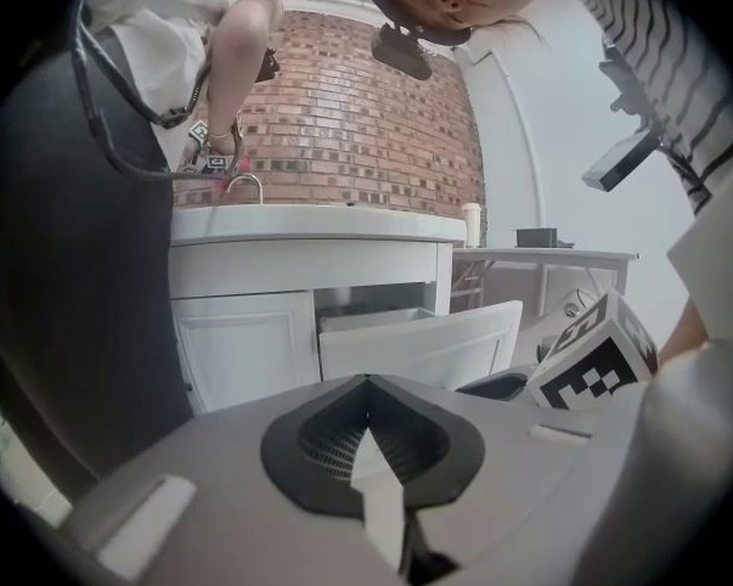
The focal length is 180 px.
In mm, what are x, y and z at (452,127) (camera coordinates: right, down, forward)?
(566, -1086, 880)

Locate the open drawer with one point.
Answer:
[422,343]

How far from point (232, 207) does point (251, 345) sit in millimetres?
241

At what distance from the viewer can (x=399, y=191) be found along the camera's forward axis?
83.9cm

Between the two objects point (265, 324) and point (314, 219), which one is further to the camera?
point (265, 324)

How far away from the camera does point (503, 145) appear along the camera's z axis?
2.719ft

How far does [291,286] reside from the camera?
31.1 cm

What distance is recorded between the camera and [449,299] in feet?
1.459

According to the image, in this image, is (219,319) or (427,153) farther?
(427,153)

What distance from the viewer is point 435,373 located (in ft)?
0.635

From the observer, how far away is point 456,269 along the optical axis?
948 mm

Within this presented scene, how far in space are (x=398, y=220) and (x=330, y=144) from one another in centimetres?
67.8

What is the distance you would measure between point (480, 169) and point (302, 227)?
4.607 ft

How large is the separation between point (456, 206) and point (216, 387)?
1.315m

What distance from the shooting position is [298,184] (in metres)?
0.673

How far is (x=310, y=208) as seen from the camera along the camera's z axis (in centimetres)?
26.5

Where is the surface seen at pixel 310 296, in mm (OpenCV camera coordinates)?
(-102, 6, 326)

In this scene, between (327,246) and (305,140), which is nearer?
(327,246)
